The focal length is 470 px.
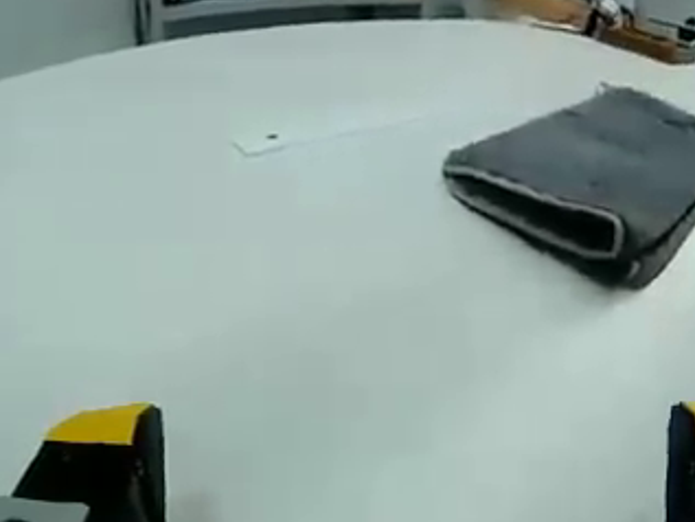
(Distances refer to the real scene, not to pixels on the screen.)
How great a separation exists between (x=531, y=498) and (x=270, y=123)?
0.39 meters

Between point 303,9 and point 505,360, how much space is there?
288.4 cm

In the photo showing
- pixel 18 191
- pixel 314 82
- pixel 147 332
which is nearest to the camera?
pixel 147 332

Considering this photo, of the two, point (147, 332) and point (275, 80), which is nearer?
point (147, 332)

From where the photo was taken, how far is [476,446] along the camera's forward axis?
0.16 meters

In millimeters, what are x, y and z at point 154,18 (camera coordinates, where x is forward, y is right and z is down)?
(1642, -850, -975)

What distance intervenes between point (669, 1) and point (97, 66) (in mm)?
6109

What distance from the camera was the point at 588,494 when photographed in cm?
14.0

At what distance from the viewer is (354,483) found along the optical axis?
153 mm

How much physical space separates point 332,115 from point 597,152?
257 mm

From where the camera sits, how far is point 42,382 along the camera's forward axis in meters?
0.18

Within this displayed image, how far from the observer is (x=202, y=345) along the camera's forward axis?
205 millimetres

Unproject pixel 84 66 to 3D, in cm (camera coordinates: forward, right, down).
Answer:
(67.1, -47.7, -31.8)

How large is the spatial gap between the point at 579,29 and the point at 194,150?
1.37 m

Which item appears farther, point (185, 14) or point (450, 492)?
point (185, 14)

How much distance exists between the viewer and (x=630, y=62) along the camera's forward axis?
35.48 inches

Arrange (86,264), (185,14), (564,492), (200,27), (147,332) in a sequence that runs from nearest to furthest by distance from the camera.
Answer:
(564,492) < (147,332) < (86,264) < (185,14) < (200,27)

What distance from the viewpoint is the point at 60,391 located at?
174mm

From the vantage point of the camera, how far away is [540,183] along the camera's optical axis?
27.3 centimetres

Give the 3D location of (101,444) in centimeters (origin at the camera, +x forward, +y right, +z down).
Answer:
(9.0, -5.7, 4.3)

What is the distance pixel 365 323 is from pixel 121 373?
11.7 centimetres

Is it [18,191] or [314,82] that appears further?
[314,82]

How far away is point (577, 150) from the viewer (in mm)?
323
